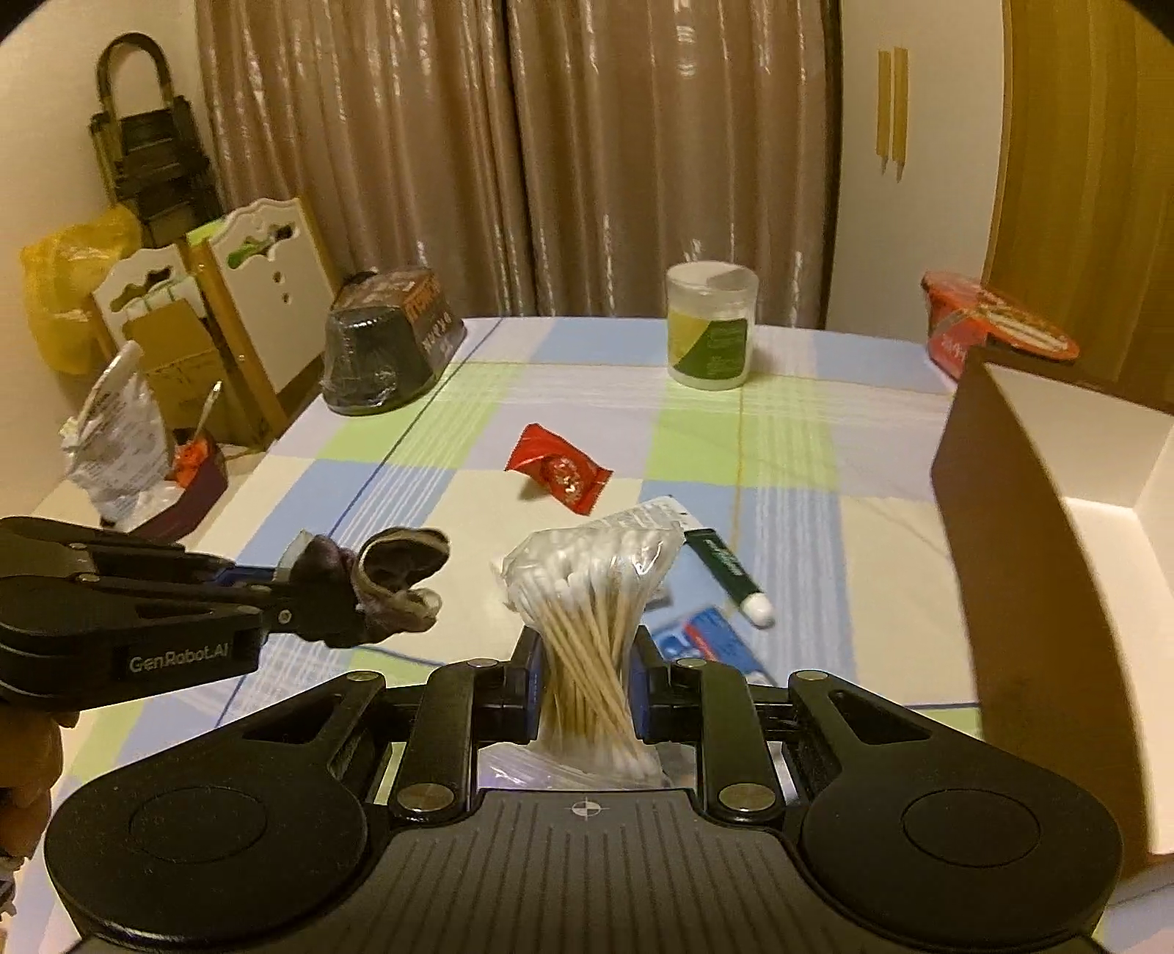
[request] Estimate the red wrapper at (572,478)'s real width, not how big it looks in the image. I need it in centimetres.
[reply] 3.5 centimetres
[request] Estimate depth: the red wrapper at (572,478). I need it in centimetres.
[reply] 37.6 centimetres
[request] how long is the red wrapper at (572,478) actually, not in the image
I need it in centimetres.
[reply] 6.8 centimetres
